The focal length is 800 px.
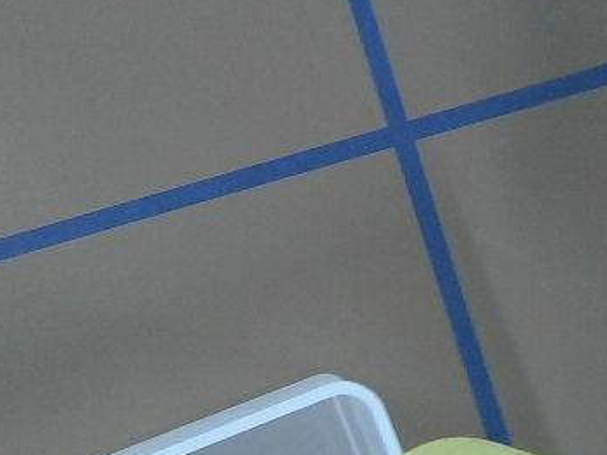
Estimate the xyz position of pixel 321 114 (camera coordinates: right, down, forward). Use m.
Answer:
(0.008, -0.052, 0.369)

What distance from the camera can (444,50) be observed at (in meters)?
0.371

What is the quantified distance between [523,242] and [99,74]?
20.9 centimetres

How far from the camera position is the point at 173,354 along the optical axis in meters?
0.363

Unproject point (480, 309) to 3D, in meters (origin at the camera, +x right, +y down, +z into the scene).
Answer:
(0.081, 0.037, 0.365)

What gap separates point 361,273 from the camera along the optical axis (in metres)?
0.366

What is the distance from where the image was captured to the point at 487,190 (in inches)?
14.49

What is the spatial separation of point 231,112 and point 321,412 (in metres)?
0.143

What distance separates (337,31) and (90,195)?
13.6 cm

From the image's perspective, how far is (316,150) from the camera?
0.368 meters

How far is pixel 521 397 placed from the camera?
1.191 ft

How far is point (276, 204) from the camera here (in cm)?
36.7

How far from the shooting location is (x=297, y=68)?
37.0cm

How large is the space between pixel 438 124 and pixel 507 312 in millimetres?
92

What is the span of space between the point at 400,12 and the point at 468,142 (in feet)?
0.222

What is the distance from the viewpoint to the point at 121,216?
1.199ft

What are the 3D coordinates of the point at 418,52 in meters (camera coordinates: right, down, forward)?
(0.053, -0.081, 0.371)

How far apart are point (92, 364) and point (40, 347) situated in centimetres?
2.5
